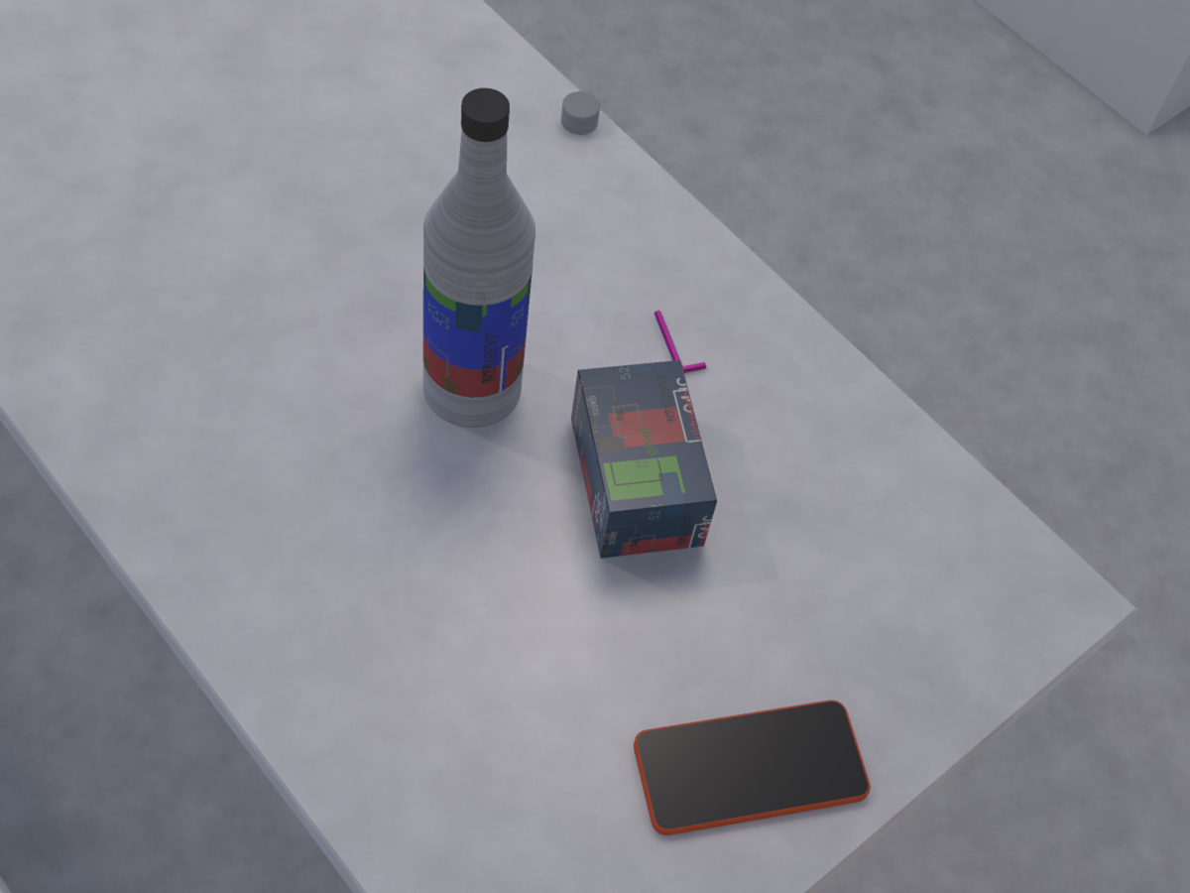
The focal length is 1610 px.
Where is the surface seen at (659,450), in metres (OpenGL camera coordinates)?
(0.046, -0.003, -1.151)

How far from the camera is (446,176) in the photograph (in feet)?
4.474

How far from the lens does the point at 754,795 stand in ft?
3.526

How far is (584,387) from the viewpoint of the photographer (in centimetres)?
117.6

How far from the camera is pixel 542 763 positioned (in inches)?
42.61

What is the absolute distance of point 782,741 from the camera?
1.098 metres

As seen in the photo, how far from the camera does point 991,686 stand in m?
1.145

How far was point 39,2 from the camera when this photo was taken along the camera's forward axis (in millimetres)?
1433

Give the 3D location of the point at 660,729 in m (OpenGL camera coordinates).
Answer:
(0.045, -0.192, -1.095)

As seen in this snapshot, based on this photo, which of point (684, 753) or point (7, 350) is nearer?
point (684, 753)

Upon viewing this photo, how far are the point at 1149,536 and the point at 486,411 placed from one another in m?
1.266

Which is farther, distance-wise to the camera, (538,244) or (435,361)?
(538,244)

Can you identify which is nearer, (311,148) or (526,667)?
(526,667)

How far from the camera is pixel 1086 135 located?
8.435ft

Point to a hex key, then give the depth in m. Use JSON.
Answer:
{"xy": [671, 344], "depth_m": 1.280}

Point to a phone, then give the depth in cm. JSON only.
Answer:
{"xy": [750, 767], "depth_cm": 108.5}

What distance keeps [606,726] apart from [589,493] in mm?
180

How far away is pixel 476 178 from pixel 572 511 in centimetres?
28.0

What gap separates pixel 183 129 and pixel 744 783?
72.6 cm
